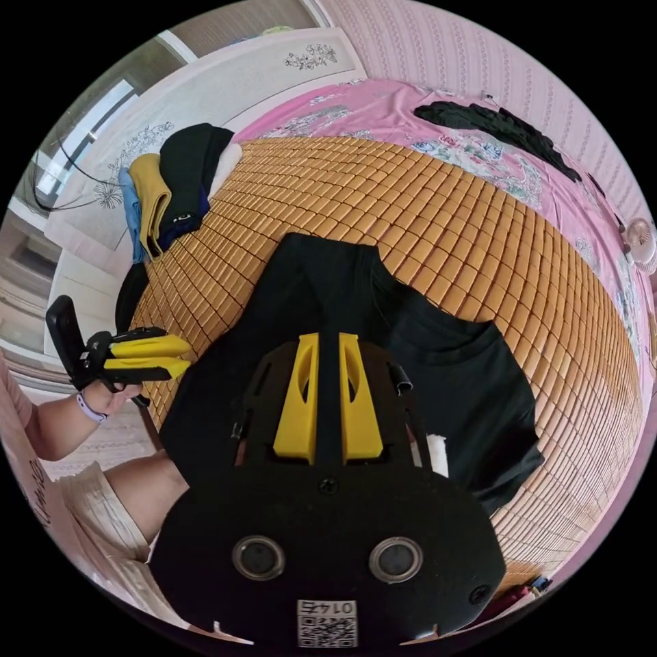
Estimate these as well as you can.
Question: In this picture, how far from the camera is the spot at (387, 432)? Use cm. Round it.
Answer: 6 cm.

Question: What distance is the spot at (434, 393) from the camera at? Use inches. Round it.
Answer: 8 in.

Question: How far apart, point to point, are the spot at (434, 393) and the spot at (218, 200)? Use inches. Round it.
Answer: 25 in.

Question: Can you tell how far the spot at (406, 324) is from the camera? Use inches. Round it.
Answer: 8 in.

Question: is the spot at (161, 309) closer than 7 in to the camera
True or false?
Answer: False.

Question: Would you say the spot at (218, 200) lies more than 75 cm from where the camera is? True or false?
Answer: False.

